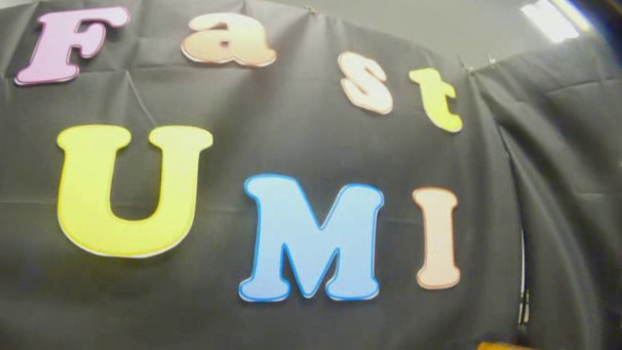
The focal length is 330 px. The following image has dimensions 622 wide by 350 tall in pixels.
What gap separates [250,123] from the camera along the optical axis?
80.3 cm

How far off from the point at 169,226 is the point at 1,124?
1.777ft

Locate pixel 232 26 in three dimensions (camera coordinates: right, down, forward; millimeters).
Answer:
(-180, -523, 897)

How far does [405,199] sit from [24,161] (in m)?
1.00

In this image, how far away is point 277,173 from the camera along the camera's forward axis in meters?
0.79

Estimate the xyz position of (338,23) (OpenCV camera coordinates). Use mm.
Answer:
(154, -609, 1059)

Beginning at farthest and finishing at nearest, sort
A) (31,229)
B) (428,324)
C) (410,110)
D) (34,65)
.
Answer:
(410,110), (428,324), (34,65), (31,229)

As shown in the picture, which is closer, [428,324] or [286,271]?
[286,271]

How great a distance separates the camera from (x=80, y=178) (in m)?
0.59

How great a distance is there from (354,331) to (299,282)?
217mm

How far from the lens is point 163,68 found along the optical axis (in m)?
0.77

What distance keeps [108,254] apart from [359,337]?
2.161 feet

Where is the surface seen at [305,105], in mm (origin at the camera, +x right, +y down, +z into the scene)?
(-3, -213, 880)

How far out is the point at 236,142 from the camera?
0.78 metres

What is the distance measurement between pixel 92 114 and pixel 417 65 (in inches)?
42.98

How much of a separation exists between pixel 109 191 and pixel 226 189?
26.5cm

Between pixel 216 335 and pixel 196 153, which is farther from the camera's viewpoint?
pixel 196 153

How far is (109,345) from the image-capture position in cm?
50.7

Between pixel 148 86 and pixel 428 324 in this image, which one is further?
pixel 428 324

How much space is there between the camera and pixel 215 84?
80.6cm

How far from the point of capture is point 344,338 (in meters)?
0.73

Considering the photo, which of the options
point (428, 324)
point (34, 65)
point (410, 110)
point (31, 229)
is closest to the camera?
point (31, 229)

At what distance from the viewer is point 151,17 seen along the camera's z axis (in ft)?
2.70
